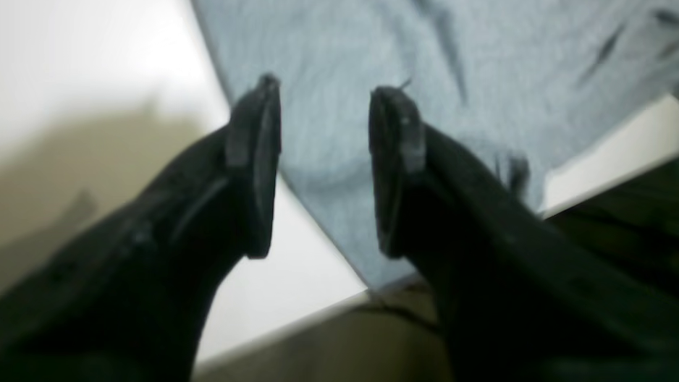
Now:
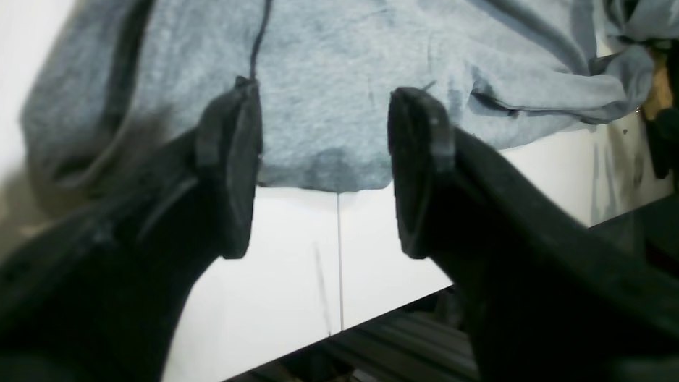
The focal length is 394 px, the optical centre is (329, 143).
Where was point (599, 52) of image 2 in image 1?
out of view
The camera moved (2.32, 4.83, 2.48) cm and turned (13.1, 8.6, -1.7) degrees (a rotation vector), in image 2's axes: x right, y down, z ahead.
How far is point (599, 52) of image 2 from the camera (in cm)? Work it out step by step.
In image 1: out of view, so can't triangulate
Depth by eye ≈ 55.7 cm
